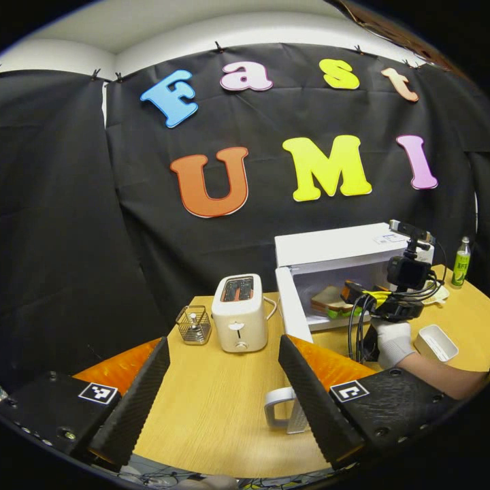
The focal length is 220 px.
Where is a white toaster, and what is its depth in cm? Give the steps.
Pixel: (240, 313)
Edges: (213, 319), (265, 309)
Span in the image = √((265 − 213)² + (319 − 309)²) = 53 px
True span ≈ 11.8 cm
Depth = focal length × true span / span in the image = 220 × 11.8 / 53 = 49.0 cm
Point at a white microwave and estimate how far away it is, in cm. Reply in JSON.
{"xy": [339, 250], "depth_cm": 45.9}
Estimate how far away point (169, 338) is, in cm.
58.1
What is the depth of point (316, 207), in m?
0.79
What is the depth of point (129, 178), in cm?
78.1
